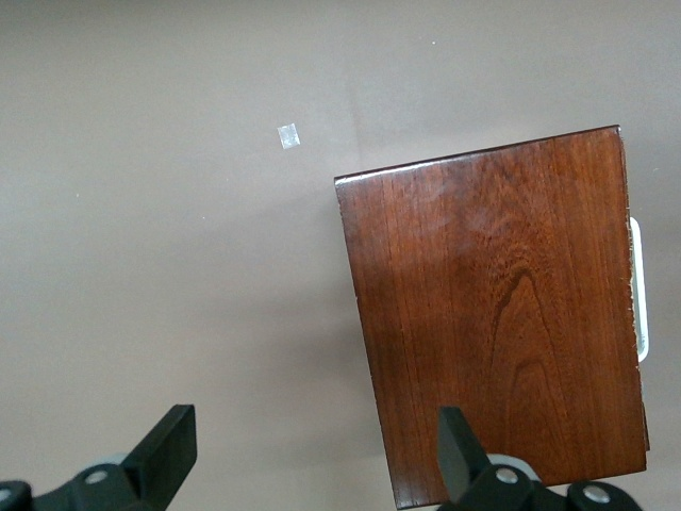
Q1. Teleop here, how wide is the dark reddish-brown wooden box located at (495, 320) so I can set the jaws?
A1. 25.3 centimetres

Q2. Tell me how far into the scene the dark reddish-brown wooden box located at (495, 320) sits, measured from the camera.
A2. 38.7 centimetres

